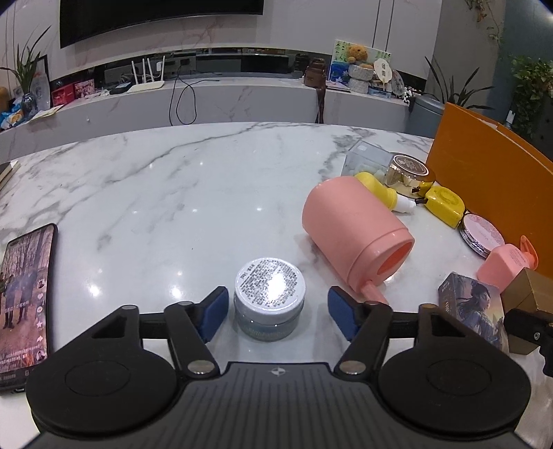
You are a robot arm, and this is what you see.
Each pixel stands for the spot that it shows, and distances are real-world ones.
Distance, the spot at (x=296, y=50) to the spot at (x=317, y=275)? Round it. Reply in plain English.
The vector from the spot at (x=296, y=50) to the spot at (x=317, y=275) has a length of 1.50 metres.

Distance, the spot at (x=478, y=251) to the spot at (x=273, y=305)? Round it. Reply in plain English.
The vector from the spot at (x=478, y=251) to the spot at (x=273, y=305) has a length of 0.23 metres.

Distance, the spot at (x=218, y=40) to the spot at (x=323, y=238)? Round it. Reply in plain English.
The vector from the spot at (x=218, y=40) to the spot at (x=323, y=238) has a length of 1.47 metres.

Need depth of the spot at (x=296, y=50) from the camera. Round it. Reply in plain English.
The image puts the spot at (x=296, y=50) at a depth of 1.23 metres.

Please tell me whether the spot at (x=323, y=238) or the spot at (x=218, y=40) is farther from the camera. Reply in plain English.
Of the two, the spot at (x=323, y=238) and the spot at (x=218, y=40), the farther is the spot at (x=218, y=40).

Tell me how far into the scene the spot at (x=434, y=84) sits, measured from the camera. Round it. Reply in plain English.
Along the camera's viewing axis, the spot at (x=434, y=84) is 1.38 metres out.

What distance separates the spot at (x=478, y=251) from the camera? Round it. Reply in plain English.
In camera coordinates, the spot at (x=478, y=251) has a depth of 0.21 metres.

